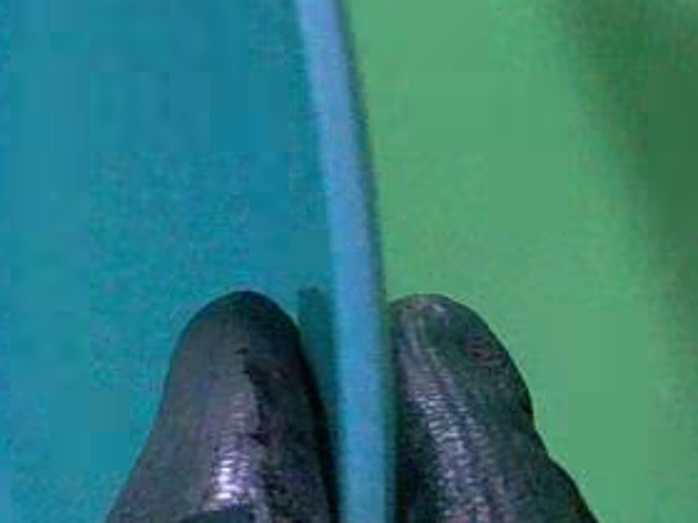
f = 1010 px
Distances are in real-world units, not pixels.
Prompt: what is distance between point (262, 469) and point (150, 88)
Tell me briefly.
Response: Best guess: 0.08m.

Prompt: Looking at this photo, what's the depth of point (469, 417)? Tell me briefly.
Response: 0.07m from the camera.

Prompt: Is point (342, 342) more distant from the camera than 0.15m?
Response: no

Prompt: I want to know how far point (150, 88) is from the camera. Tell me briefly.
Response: About 0.13m.

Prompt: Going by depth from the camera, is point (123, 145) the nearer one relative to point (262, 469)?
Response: no

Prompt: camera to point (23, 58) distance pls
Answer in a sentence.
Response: It's 0.17m away.

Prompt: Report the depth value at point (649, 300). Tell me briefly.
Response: 0.25m.

